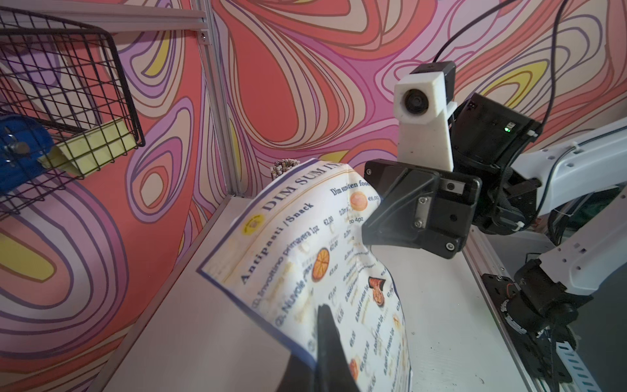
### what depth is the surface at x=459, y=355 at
41.5 centimeters

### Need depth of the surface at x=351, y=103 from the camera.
56.7 centimeters

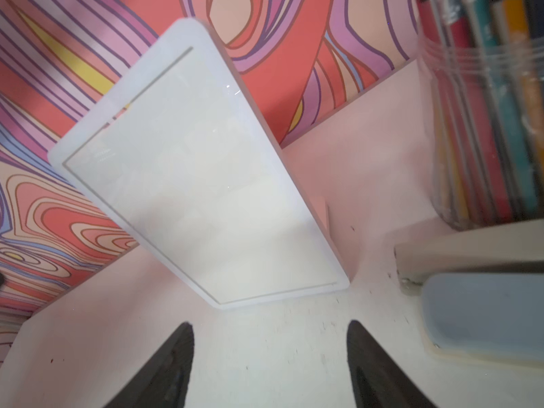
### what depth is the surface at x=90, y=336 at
42.1 centimeters

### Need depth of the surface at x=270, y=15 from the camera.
29.4 centimeters

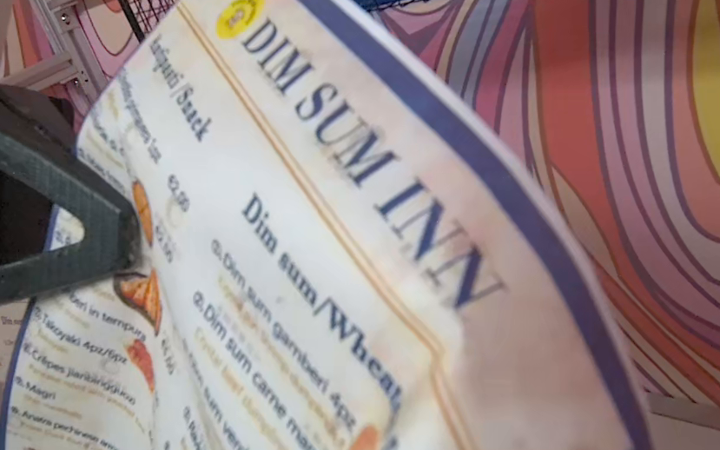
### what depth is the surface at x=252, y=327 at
11.2 centimeters

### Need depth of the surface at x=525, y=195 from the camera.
8.9 centimeters

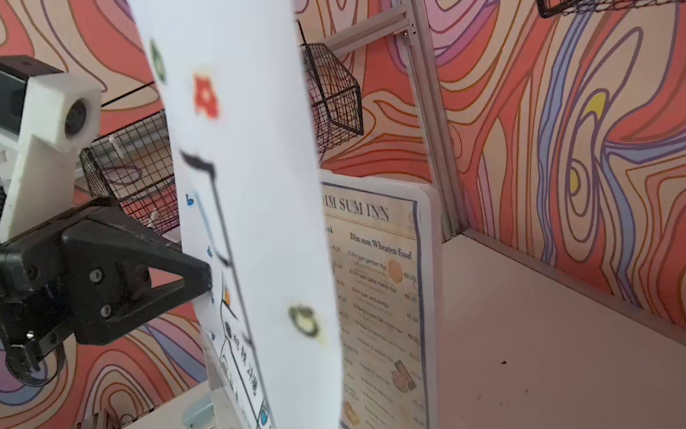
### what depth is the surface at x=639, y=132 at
53.5 centimeters

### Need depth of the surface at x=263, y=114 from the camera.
6.1 centimeters

